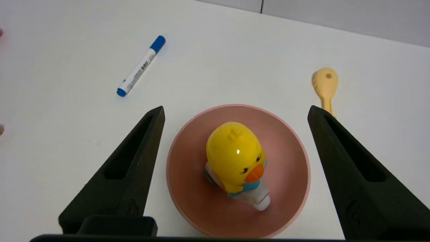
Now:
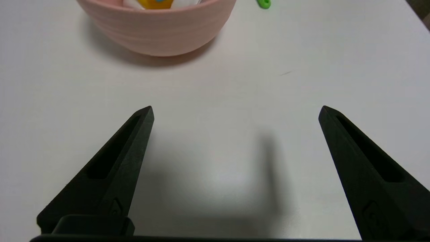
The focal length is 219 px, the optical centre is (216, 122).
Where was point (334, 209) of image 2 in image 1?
out of view
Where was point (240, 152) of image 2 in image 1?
out of view
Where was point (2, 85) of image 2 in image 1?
hidden
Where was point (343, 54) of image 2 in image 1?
out of view
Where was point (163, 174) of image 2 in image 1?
out of view
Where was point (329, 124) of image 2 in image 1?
on the gripper
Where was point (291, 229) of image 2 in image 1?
out of view
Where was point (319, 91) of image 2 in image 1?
out of view
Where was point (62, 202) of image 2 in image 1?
on the gripper
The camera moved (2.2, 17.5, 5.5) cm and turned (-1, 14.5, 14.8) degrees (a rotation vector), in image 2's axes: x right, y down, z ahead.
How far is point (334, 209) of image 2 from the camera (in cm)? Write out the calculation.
In image 1: out of view, so can't triangulate
Depth by eye ≈ 16.4 cm
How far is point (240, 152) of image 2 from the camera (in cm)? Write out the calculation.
In image 1: out of view, so can't triangulate
Depth by eye ≈ 18.2 cm
